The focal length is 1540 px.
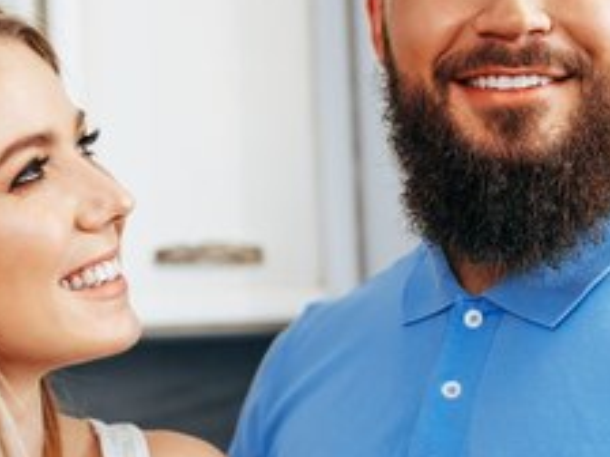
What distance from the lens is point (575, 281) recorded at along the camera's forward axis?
4.28 ft

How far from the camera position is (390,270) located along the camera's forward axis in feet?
5.12

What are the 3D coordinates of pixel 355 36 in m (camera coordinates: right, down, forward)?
(0.08, -0.29, 2.37)

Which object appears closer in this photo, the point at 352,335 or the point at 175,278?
the point at 352,335

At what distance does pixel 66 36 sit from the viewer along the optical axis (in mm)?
2261

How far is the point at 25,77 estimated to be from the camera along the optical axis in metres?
1.31

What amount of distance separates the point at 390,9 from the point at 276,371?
38 cm

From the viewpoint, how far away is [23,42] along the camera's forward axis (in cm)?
135

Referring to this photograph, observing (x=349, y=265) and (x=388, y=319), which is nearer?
(x=388, y=319)

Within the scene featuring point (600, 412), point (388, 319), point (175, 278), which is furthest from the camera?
point (175, 278)

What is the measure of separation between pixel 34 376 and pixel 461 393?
14.7 inches

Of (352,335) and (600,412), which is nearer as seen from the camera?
(600,412)

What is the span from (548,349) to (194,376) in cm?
143

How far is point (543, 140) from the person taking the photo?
1.33 meters

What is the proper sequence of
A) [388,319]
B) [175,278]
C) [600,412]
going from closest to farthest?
[600,412], [388,319], [175,278]

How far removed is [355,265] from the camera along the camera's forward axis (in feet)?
7.75

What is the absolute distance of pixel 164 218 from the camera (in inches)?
90.9

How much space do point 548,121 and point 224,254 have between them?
1042mm

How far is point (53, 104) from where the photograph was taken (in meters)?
1.32

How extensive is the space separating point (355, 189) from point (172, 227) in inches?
11.3

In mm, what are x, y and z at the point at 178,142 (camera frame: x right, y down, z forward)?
(-191, -128, 2323)

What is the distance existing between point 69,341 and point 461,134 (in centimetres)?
39

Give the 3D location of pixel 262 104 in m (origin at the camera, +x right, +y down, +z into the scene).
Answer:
(-0.06, -0.19, 2.37)
